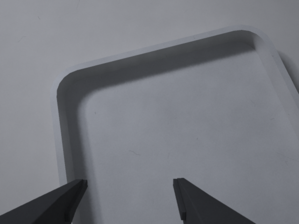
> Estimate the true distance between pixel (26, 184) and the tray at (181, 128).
13.6 cm
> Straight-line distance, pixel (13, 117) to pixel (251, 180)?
21.1 cm
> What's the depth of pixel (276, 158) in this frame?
17.7 cm
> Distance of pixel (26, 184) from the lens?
18.5 cm
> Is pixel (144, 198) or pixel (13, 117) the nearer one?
pixel (144, 198)
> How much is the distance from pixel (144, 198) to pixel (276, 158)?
10.8 cm
